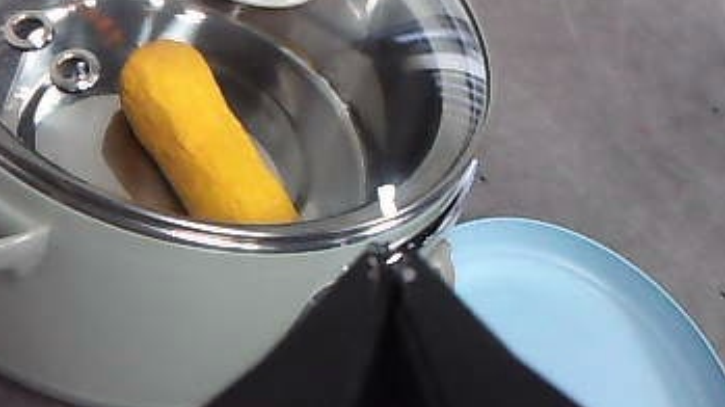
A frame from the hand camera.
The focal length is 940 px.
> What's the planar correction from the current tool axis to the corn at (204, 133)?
8.0 cm to the left; 9.2 cm down
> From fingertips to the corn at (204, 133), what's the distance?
28.7 cm
